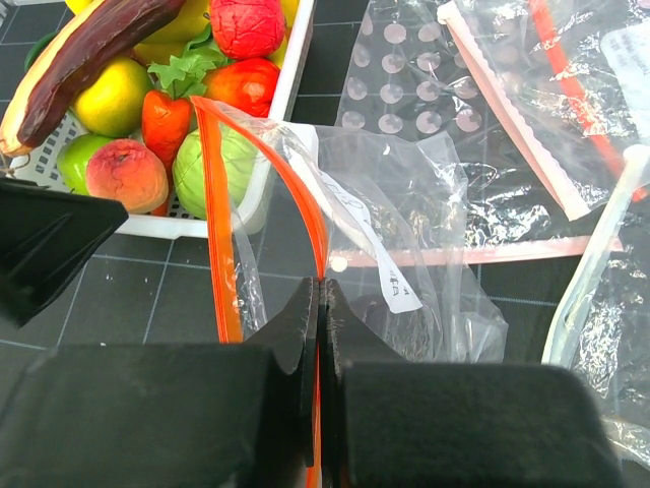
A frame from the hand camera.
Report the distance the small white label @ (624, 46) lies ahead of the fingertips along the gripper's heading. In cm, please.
27.5 cm
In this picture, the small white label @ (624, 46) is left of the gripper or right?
Right
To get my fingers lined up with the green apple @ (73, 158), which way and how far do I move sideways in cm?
Left by 23.3 cm
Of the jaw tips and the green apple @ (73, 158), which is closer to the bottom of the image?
The jaw tips
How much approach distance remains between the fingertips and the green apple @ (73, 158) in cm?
21.2 cm
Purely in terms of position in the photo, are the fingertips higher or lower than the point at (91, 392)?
Higher
